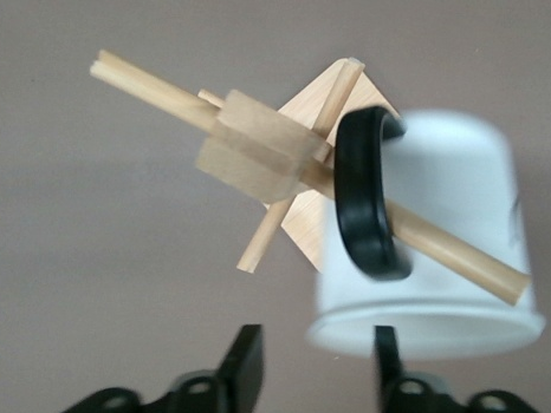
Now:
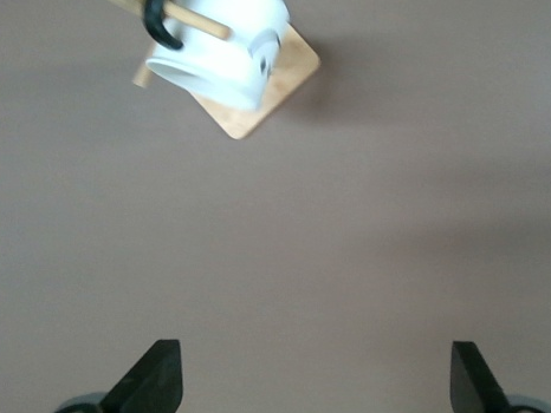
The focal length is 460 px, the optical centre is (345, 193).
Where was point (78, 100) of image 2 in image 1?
[113, 208]
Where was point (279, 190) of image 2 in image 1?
hidden
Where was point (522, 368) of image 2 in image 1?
out of view
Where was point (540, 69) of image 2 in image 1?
out of view
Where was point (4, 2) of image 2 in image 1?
[29, 78]
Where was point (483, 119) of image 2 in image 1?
out of view
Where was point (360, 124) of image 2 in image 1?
hidden
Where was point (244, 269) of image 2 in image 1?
out of view
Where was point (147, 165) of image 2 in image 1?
[198, 299]
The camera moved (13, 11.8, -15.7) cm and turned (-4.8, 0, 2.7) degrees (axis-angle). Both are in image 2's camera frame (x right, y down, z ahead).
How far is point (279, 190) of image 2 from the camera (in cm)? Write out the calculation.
Match in image 1: hidden, so can't triangulate
Depth ≈ 64.1 cm
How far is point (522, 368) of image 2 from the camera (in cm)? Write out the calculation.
Match in image 1: out of view, so can't triangulate
Depth ≈ 65.8 cm
